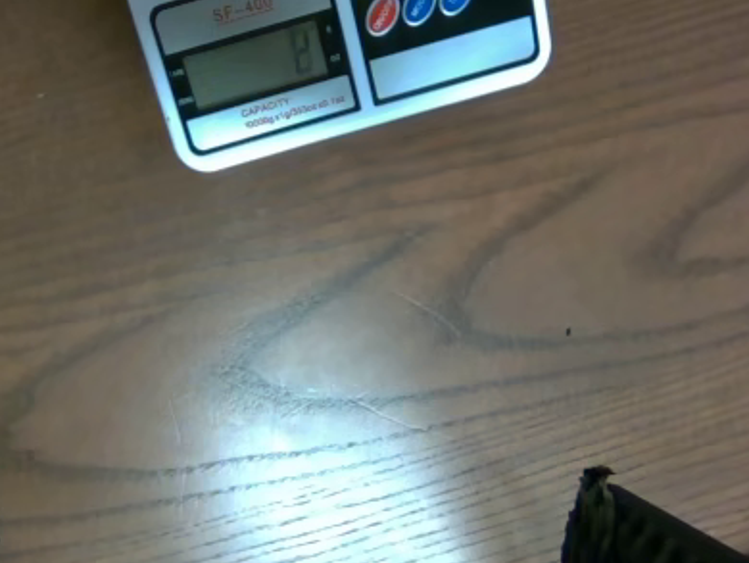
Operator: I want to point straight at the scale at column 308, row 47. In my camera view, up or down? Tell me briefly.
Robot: I'd say up.
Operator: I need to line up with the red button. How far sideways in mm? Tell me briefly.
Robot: 38 millimeters right.
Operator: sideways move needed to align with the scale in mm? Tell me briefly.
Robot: Probably 9 millimeters right.
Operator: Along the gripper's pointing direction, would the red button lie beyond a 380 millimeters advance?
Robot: No
